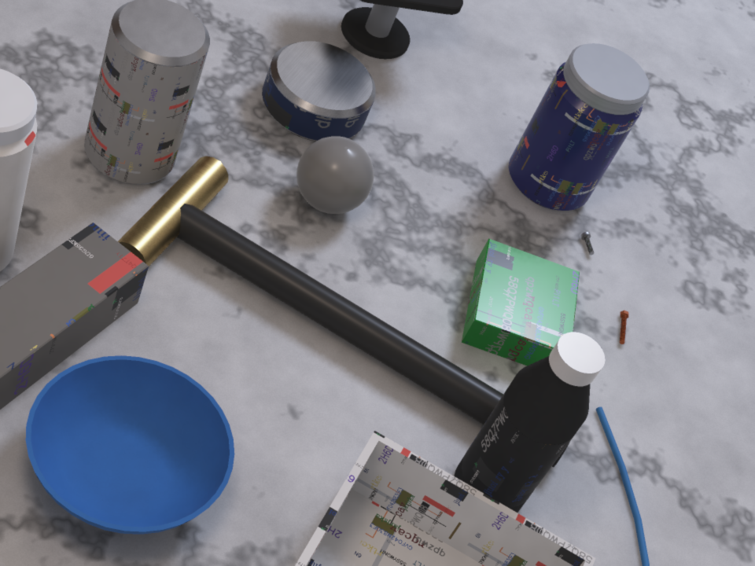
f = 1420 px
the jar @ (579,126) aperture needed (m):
0.069
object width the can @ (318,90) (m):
0.083
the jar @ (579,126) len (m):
0.134
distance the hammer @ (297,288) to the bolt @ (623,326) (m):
0.262
